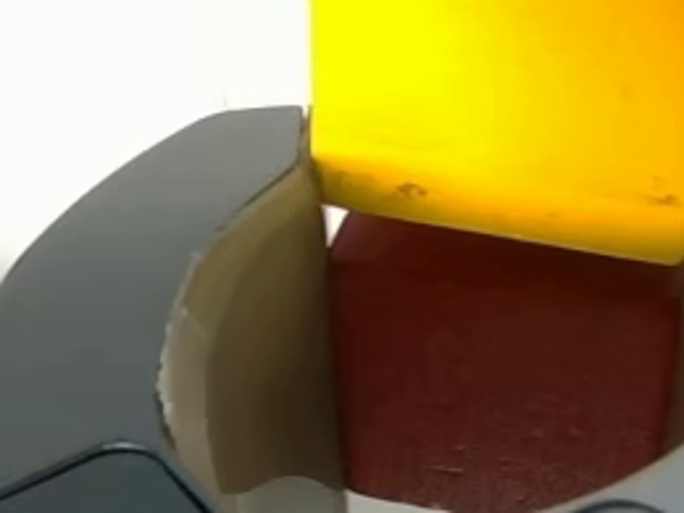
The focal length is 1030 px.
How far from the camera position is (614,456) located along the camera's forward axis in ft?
0.388

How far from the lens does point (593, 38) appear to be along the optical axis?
94 millimetres

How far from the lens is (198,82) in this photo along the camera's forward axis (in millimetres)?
242

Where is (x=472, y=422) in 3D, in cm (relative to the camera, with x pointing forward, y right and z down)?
(12.1, 1.5, 1.9)

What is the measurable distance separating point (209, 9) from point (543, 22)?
0.147m

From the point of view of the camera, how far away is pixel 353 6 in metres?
0.100

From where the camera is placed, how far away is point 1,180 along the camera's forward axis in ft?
0.903

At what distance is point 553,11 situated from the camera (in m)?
0.094

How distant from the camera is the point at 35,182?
273 millimetres

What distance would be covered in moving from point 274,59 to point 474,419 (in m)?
0.133

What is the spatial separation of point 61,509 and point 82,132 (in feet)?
0.654

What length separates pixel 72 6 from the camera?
23.7 centimetres

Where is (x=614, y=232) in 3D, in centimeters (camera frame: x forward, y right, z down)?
(10.3, 2.7, -0.2)

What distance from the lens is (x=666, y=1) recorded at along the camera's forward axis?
3.57 inches

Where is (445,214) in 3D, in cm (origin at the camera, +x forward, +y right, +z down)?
(10.8, 1.1, -0.4)

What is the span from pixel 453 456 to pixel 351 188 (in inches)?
1.44
